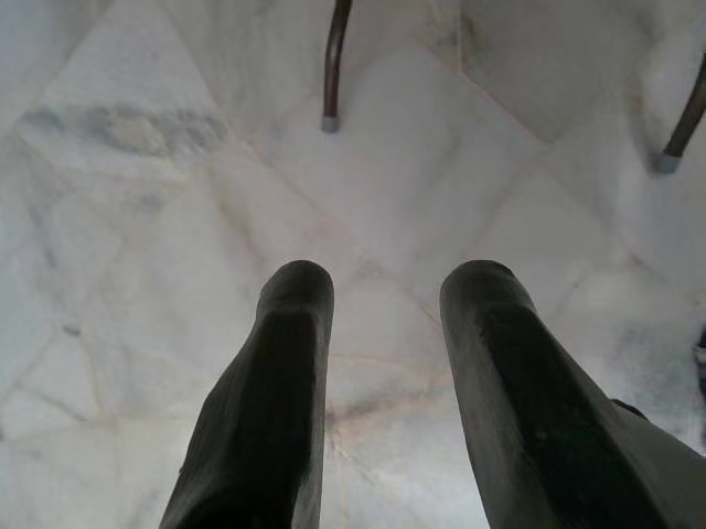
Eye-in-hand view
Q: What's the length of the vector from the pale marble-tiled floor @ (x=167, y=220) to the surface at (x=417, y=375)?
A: 45.8 cm
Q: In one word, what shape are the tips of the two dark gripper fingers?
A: Rounded
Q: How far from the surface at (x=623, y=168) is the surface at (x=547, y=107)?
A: 13.0 cm
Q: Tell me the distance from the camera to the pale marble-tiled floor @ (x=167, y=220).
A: 72.5 cm
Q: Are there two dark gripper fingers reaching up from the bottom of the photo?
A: Yes, two dark gripper fingers reach up from the bottom.
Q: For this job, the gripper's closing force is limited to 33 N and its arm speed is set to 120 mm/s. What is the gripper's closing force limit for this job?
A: The closing force limit is 33 N.
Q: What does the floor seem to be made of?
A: Marble or similar stone
